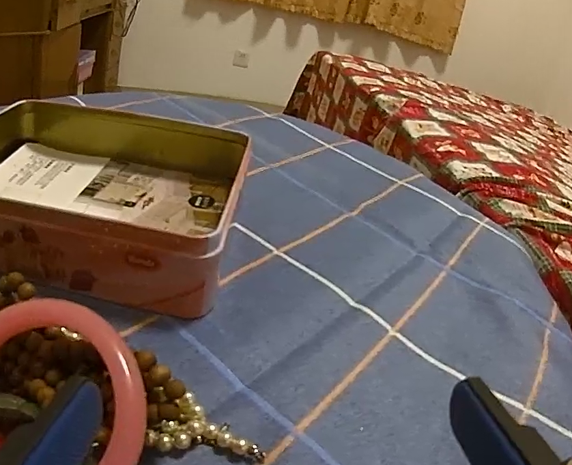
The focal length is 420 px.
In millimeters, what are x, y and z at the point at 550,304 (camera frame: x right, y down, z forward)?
(200, 50, 267)

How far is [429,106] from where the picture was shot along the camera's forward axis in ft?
2.890

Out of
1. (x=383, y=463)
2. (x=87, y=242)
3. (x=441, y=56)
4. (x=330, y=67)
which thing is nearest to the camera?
(x=383, y=463)

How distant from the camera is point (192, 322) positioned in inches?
7.84

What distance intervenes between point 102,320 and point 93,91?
2.039 metres

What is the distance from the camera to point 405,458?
0.506 feet

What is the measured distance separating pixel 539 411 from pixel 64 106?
386 mm

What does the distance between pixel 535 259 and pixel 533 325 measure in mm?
176

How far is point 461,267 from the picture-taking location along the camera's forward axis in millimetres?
293

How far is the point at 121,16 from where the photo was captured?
5.781 ft

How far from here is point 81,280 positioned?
189 millimetres

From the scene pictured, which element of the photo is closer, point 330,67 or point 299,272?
point 299,272

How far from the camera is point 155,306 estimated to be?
0.195 metres

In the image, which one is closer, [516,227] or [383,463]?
[383,463]

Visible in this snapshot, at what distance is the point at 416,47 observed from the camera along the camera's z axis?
7.387ft

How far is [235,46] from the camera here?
214.2 centimetres

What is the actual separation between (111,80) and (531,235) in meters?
2.083

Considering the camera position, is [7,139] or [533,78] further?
[533,78]

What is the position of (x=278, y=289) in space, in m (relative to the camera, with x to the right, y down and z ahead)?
(-0.004, 0.032, 0.236)

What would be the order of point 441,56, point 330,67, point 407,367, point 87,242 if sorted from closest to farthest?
point 87,242 < point 407,367 < point 330,67 < point 441,56

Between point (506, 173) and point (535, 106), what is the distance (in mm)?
2573

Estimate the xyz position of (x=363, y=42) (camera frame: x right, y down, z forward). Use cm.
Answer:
(44.9, -109.8, 221.4)

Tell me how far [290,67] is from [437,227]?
2140 millimetres
